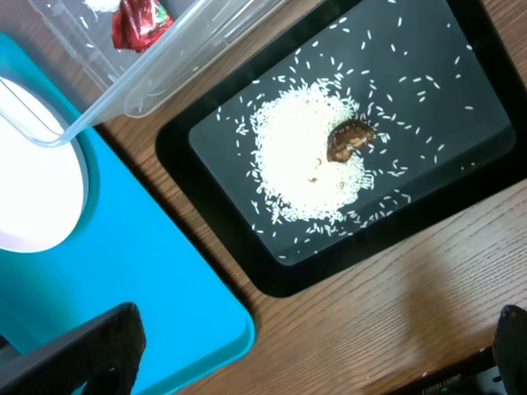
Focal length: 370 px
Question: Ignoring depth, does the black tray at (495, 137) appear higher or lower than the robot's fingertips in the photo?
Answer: Higher.

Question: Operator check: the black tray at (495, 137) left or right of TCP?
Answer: Right.

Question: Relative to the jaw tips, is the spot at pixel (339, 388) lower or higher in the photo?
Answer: Lower.

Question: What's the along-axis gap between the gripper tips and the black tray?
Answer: 8.7 inches.

